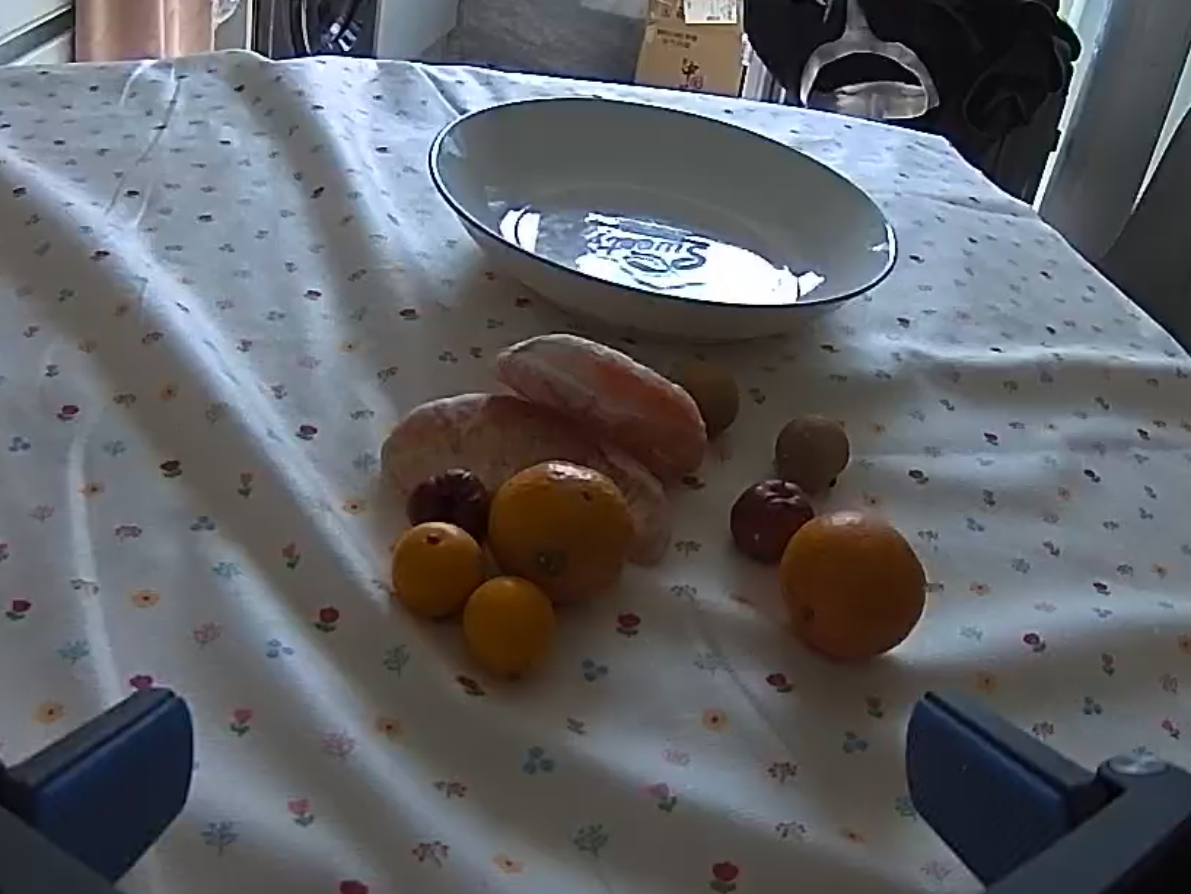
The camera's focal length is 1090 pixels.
Is the width of the small orange fruit at (846,575) above 2 inches? Reply YES or NO. NO
I want to know how far the small brown fruit at (773,509) is from the camera. In inches, please. About 12.9 inches
Between the white bowl at (652,219) and the small orange fruit at (846,575), what's closest to the camera? The small orange fruit
